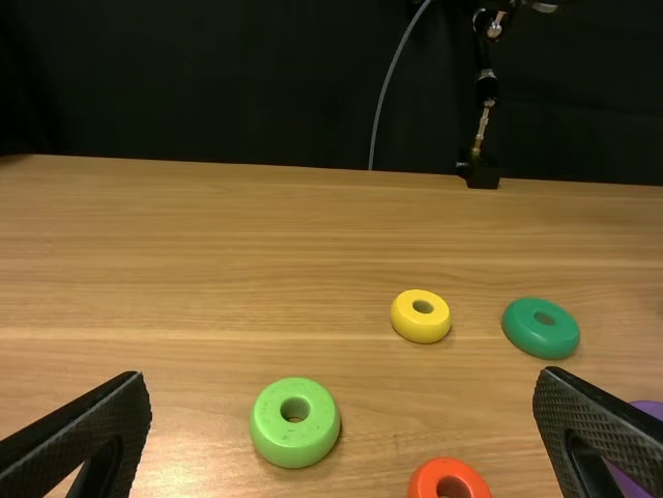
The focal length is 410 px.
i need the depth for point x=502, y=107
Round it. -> 69 cm
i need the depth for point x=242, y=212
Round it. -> 48 cm
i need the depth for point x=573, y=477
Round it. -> 7 cm
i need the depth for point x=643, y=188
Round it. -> 66 cm
